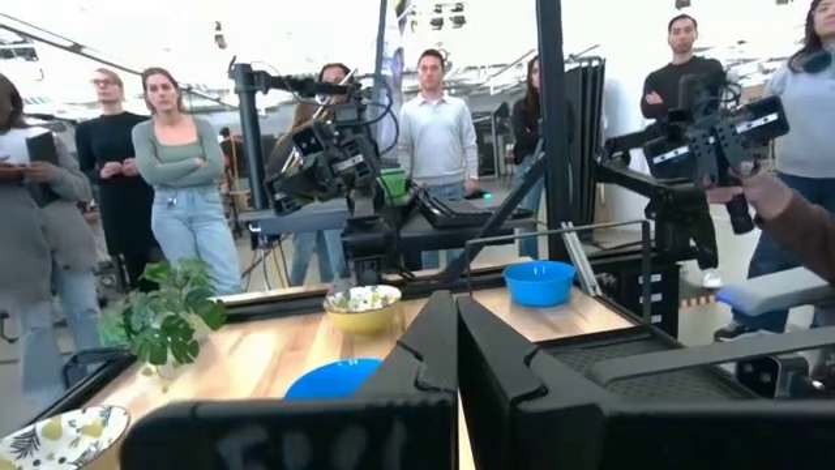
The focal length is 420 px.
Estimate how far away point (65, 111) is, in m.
3.452
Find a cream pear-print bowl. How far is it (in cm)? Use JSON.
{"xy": [59, 444], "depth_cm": 39.3}
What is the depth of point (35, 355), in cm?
198.6
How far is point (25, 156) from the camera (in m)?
1.833
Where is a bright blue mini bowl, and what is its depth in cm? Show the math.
Pixel: (543, 289)
Opposite edges: (506, 283), (572, 283)
Span in pixels = 572 - 506 = 66 px
Actual span ≈ 12.1 cm
Distance = focal length × actual span / span in pixels = 420 × 12.1 / 66 = 77.0 cm
